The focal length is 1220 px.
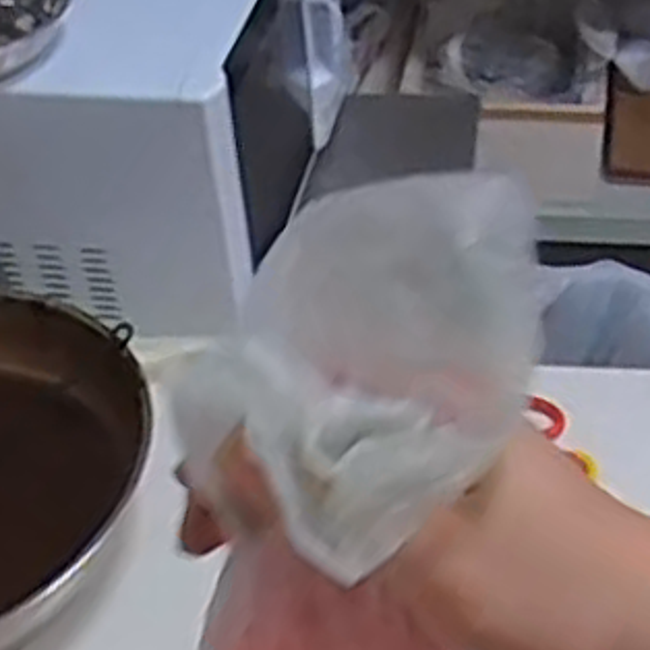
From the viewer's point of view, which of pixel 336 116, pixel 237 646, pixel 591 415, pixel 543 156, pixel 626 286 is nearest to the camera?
pixel 237 646

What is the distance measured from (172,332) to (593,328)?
70.7 cm

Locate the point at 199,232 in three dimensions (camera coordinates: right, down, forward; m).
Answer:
(-0.100, -0.073, 0.976)

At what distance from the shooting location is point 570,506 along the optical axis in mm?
310

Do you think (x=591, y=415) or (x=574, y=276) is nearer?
(x=591, y=415)

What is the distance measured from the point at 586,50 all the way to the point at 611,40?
0.049 meters

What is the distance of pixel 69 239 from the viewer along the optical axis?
0.999 m

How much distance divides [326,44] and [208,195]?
323 millimetres

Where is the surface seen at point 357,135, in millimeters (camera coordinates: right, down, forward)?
(35, -205, 1323)

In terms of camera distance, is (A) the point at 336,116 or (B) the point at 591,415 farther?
(A) the point at 336,116

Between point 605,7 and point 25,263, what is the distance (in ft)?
4.675

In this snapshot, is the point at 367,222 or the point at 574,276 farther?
the point at 574,276

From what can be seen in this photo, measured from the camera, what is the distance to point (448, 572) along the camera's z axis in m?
0.297

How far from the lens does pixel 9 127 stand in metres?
0.928

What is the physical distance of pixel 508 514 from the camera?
0.984 feet

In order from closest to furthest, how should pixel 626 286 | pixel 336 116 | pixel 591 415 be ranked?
pixel 591 415
pixel 336 116
pixel 626 286

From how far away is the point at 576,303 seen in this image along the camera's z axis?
154.9 cm

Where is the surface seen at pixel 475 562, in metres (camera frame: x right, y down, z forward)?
(0.037, 0.058, 0.297)

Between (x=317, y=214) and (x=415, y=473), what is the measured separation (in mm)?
69

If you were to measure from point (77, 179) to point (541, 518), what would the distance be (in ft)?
2.351

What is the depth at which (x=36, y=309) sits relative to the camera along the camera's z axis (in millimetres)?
974

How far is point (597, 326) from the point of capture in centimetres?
155.9

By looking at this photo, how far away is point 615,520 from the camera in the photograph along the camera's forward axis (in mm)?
322
